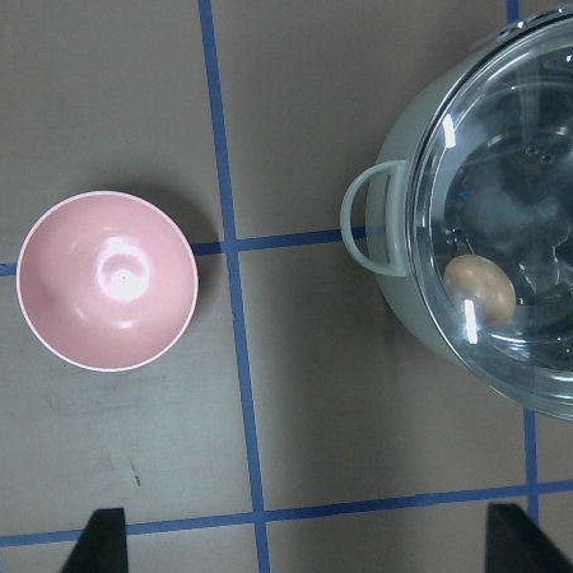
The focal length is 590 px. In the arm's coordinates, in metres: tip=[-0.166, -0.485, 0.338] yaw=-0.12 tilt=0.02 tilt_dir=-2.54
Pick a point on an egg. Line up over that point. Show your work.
Egg: at (474, 279)
Spot straight below the gripper: (275, 328)
Error right in the picture ~ 0.138 m
Error up in the picture ~ 0.046 m
Picture right, in the arm's axes = (cos(yaw), sin(yaw)) = (cos(-0.12), sin(-0.12)) = (0.993, -0.120)
Picture up, in the arm's axes = (-sin(yaw), cos(yaw)) = (0.120, 0.993)
Move = error right * picture right + error up * picture up = 0.138 * (0.993, -0.120) + 0.046 * (0.120, 0.993) = (0.143, 0.029) m
New position = tip + move = (-0.166, -0.485) + (0.143, 0.029) = (-0.023, -0.456) m
Length of the move = sqrt(0.143**2 + 0.029**2) = 0.146 m
Already lined up (within 0.02 m)? 0.146 >= 0.02, so no
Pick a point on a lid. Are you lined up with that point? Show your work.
Lid: at (516, 175)
Spot straight below the gripper: (275, 328)
Error right in the picture ~ 0.181 m
Error up in the picture ~ 0.122 m
Picture right, in the arm's axes = (cos(yaw), sin(yaw)) = (cos(-0.12), sin(-0.12)) = (0.993, -0.120)
Picture up, in the arm's axes = (-sin(yaw), cos(yaw)) = (0.120, 0.993)
Move = error right * picture right + error up * picture up = 0.181 * (0.993, -0.120) + 0.122 * (0.120, 0.993) = (0.194, 0.099) m
New position = tip + move = (-0.166, -0.485) + (0.194, 0.099) = (0.028, -0.386) m
Length of the move = sqrt(0.194**2 + 0.099**2) = 0.218 m
Lined up (within 0.02 m)? 0.218 >= 0.02, so no
